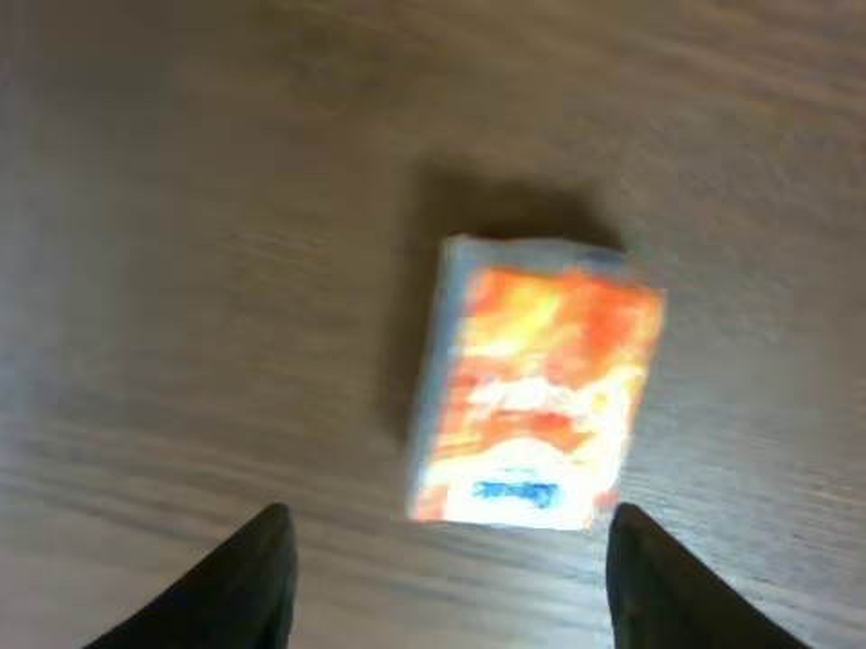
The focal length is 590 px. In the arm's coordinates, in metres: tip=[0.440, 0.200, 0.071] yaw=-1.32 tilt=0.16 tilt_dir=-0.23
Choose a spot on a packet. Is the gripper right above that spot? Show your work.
Packet: at (549, 318)
Where the gripper would land: (422, 364)
Offset right in the image ≈ 0.028 m
Offset up in the image ≈ 0.022 m
Image right, in the arm's axes = (cos(yaw), sin(yaw)) = (cos(-1.32), sin(-1.32)) = (0.248, -0.969)
Image up, in the arm's axes = (-sin(yaw), cos(yaw)) = (0.969, 0.248)
Move = offset right · image right + offset up · image up = 0.028 · (0.248, -0.969) + 0.022 · (0.969, 0.248) = (0.028, -0.022) m
New position = tip + move = (0.440, 0.200) + (0.028, -0.022) = (0.468, 0.178) m
Length of the move = √(0.028² + (-0.022)²) = 0.036 m
Lined up (within 0.02 m)? 0.036 ≥ 0.02, so no
